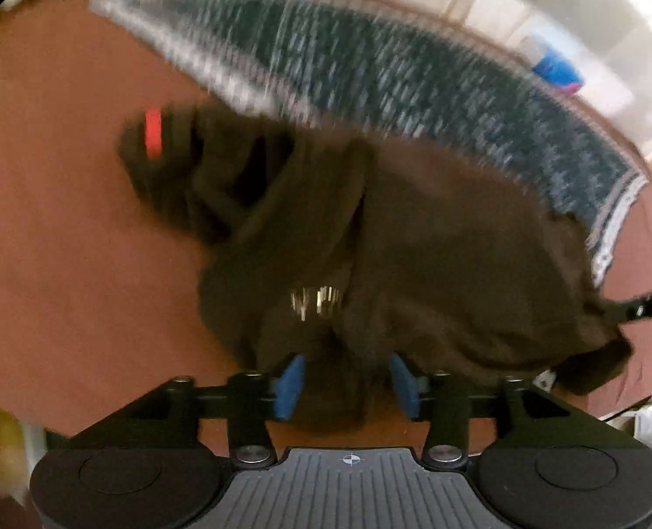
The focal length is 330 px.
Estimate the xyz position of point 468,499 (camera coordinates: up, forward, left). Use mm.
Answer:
(-39, 39, -23)

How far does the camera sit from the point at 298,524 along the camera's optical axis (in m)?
0.04

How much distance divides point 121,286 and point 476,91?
0.45 meters

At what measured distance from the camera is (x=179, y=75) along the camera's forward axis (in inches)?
9.78

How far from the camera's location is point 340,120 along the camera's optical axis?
0.27m

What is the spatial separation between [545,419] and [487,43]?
0.63m

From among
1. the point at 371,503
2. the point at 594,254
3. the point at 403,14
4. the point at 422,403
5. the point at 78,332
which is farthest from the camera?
the point at 403,14

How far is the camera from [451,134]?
0.31 m

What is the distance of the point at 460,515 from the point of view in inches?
1.41

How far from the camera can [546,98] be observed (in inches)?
16.52

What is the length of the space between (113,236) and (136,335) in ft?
0.24

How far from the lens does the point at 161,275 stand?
197mm

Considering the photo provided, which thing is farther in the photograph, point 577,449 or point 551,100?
point 551,100

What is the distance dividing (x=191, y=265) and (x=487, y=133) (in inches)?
13.45

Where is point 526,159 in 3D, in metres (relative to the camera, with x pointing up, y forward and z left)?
(0.134, 0.333, -0.247)

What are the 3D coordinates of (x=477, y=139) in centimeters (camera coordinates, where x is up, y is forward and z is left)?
(14.3, 31.7, -16.8)

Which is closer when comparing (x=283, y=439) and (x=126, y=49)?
(x=283, y=439)

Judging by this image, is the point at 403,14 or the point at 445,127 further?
the point at 403,14

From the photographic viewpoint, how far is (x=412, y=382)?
93mm

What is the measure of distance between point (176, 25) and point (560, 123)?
0.58m

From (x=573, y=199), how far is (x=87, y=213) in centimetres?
53.4

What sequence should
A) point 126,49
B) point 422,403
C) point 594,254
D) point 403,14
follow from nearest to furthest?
point 422,403 < point 126,49 < point 594,254 < point 403,14

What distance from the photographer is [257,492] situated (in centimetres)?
4.5
